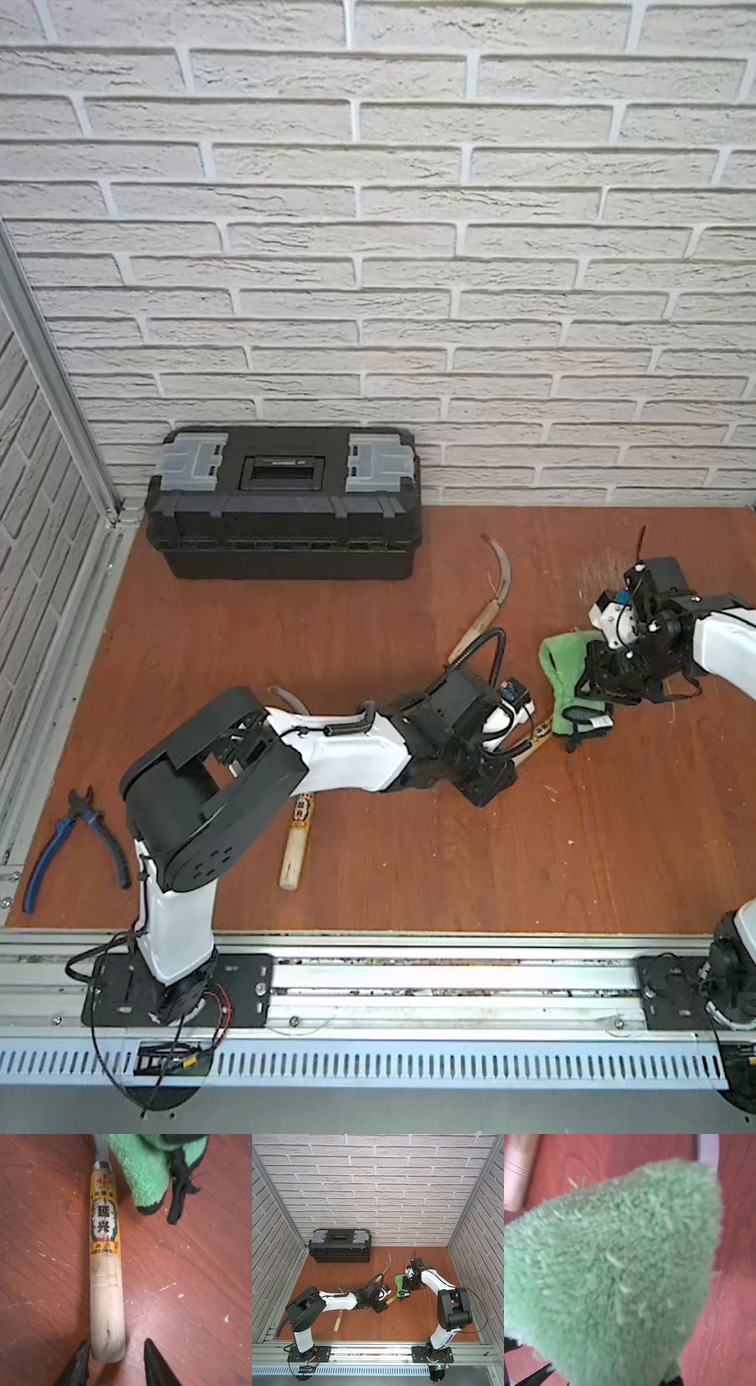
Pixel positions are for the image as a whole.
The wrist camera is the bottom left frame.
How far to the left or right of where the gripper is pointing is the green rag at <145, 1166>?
Just about 0.016 m to the right.
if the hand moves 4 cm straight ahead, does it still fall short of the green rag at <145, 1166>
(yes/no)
no
